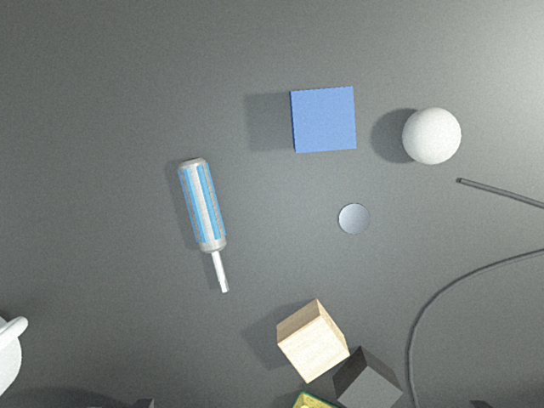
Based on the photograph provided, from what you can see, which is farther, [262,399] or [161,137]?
[262,399]

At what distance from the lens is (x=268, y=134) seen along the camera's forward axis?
0.45m

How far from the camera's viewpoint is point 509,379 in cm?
49.4

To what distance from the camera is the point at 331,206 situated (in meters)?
0.47

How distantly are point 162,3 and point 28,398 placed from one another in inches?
13.48

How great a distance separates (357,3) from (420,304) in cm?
24.6

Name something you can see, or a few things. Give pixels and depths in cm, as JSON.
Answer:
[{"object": "cube", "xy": [322, 119], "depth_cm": 40.8}, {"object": "ball", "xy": [431, 135], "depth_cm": 41.2}, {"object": "coin", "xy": [354, 218], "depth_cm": 46.4}, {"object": "screwdriver", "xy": [204, 212], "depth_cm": 44.2}, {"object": "block", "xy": [365, 382], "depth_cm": 45.3}]

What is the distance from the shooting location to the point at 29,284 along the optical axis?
0.47 m

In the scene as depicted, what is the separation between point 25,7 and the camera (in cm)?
43.4

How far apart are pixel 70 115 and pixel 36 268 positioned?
12.7 centimetres

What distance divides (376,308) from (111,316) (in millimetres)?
220

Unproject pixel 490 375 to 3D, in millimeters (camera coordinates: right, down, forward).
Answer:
(187, 147, 493)

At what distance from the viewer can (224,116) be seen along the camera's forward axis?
45.0 centimetres

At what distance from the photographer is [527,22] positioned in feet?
1.44

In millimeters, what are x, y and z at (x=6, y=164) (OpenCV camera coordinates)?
(-207, -31, 457)

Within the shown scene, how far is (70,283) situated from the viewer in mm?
475
